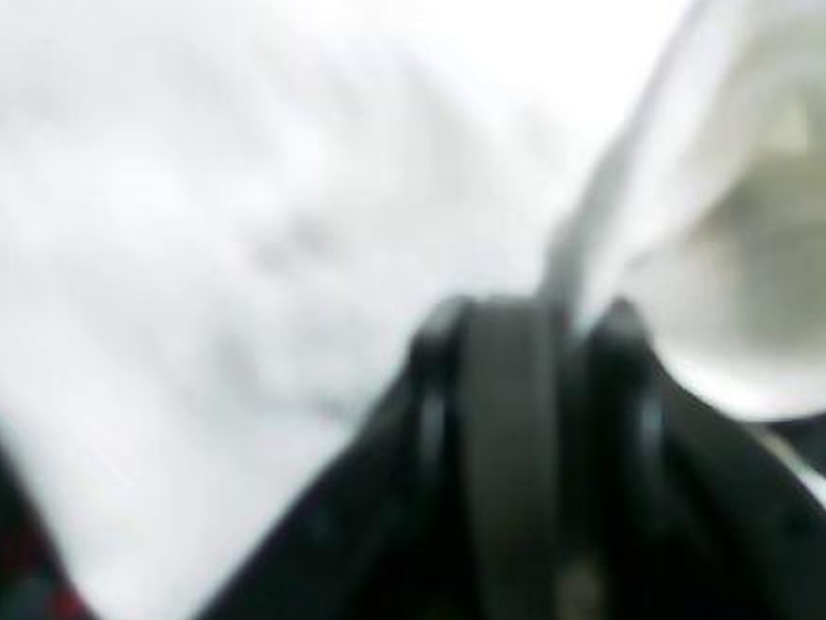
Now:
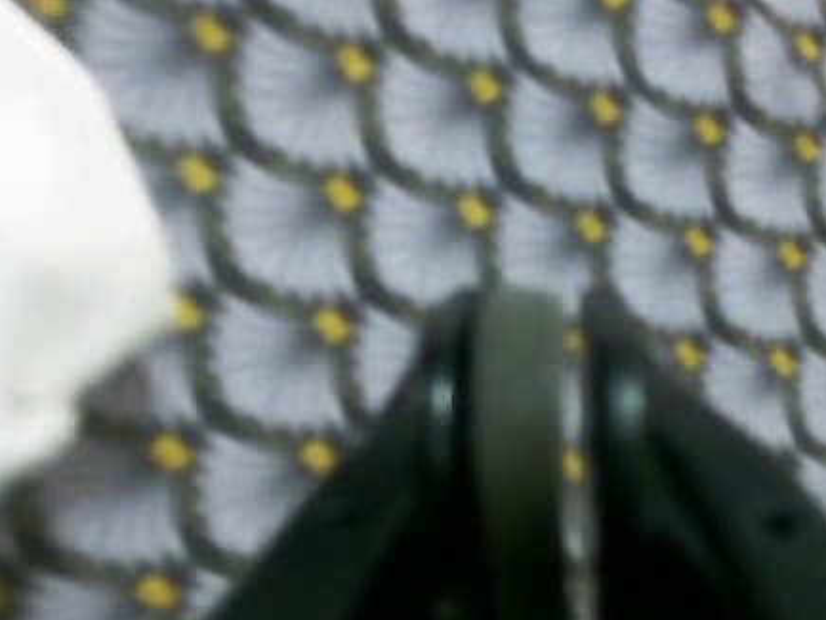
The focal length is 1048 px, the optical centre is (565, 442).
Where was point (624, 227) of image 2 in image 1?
out of view
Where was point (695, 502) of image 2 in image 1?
on the gripper
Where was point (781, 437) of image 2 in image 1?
out of view
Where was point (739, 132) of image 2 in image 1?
out of view
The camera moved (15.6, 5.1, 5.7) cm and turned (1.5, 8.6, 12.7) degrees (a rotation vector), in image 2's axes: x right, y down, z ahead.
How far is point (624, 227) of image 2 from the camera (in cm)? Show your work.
In image 1: out of view, so can't triangulate
Depth by eye ≈ 23.7 cm
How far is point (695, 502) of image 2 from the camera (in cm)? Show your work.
In image 1: it moves with the camera, so can't triangulate
Depth by eye ≈ 8.7 cm
